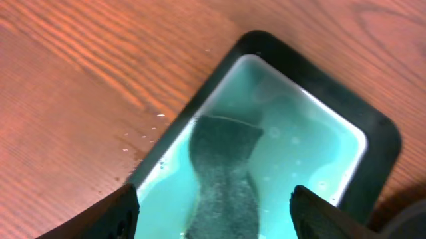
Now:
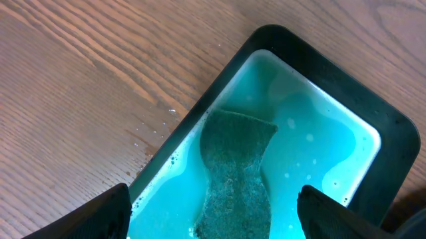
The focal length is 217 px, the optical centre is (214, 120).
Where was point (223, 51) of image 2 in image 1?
[212, 56]
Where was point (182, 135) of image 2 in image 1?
[170, 139]
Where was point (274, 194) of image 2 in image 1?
[263, 196]
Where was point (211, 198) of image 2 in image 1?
[201, 203]
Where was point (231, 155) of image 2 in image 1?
[218, 159]
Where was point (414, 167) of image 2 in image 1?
[399, 167]
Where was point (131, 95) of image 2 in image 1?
[120, 101]
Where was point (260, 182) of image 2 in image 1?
[247, 185]
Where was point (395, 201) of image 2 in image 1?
[381, 201]
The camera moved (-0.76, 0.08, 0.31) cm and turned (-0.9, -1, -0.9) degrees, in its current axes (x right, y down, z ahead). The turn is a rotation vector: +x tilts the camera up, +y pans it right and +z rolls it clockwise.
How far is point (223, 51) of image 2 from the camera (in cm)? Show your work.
In image 1: (212, 56)
Lens distortion: small
With the camera's turn undone = (212, 56) rotated by (0.9, 1, 0.9) degrees = (217, 52)
Shift in x = 217 - 223 = -6 px, too small to triangulate
Depth ≈ 23.9 cm
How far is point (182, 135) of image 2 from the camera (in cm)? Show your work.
In image 1: (170, 139)
Lens distortion: small
With the camera's turn undone = (170, 139) rotated by (0.9, 1, 0.9) degrees = (174, 135)
Shift in x = 174 - 182 = -8 px, too small to triangulate
Depth ≈ 20.7 cm
